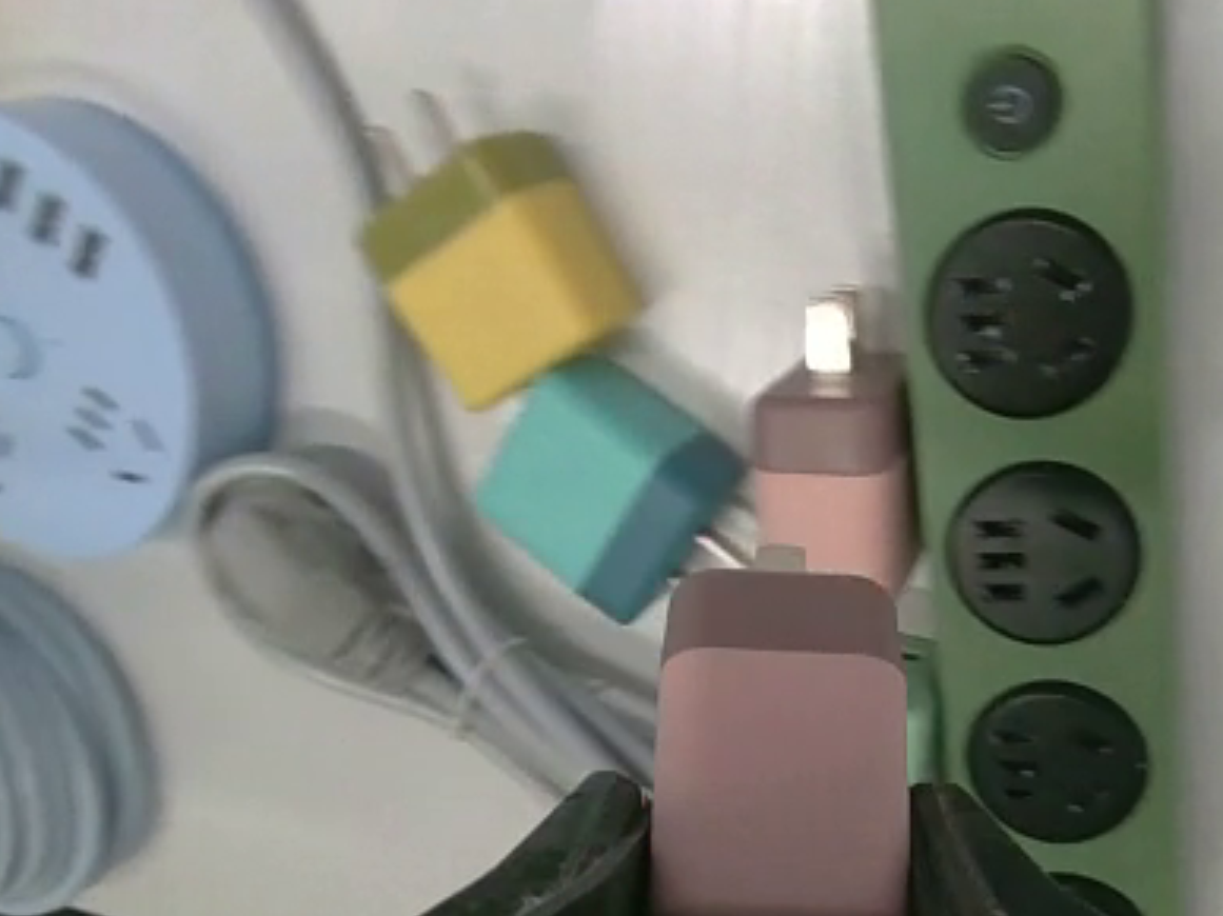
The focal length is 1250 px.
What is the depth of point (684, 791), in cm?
12.4
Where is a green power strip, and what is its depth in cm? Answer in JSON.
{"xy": [1019, 61], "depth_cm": 20.2}
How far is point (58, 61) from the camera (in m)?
0.29
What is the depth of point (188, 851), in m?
0.39
